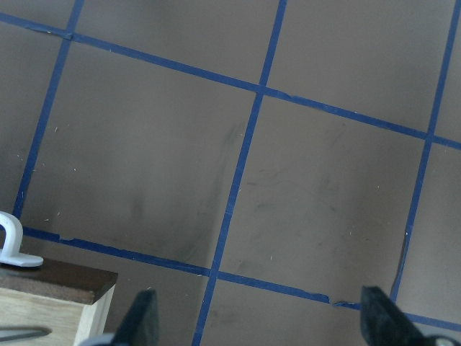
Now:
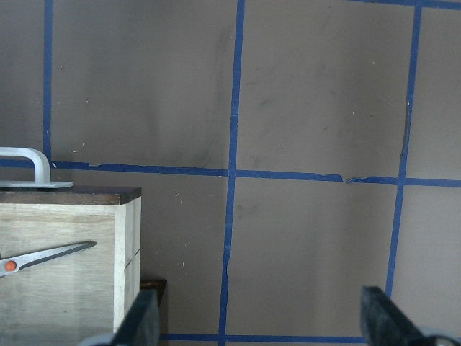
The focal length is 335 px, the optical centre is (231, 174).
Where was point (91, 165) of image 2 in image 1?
[61, 238]
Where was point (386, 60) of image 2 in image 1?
[390, 186]
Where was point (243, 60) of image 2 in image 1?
[248, 159]
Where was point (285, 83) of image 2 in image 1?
[287, 191]
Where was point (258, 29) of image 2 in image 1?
[269, 132]
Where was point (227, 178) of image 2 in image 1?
[207, 278]
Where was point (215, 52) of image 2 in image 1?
[221, 145]
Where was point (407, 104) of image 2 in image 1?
[405, 234]
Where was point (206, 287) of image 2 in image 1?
out of view
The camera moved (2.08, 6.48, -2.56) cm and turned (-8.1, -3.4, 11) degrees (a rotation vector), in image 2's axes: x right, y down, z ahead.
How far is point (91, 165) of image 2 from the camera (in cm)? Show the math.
In image 1: (61, 238)
Lens distortion: small
With the camera's turn undone = (61, 238) rotated by (8.1, 3.4, -11) degrees = (99, 217)
Disparity in y = 217 − 165 = 52 px
Pixels from centre = 217 − 174 = 43 px
Depth = (focal length × move down − pixels from centre × move ahead) ÷ disparity = (335 × 6.48 − 43 × (-2.56)) ÷ 52 = (2170.8 − (-110.08)) ÷ 52 = 2280.88 ÷ 52 = 43.9 cm
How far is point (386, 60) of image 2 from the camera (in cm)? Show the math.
In image 1: (390, 186)
Lens distortion: small
With the camera's turn undone = (390, 186) rotated by (8.1, 3.4, -11) degrees = (412, 104)
Disparity in y = 104 − 60 = 44 px
Pixels from centre = 104 − 174 = -70 px
Depth = (focal length × move down − pixels from centre × move ahead) ÷ disparity = (335 × 6.48 − (-70) × (-2.56)) ÷ 44 = (2170.8 − 179.2) ÷ 44 = 1991.6 ÷ 44 = 45.3 cm
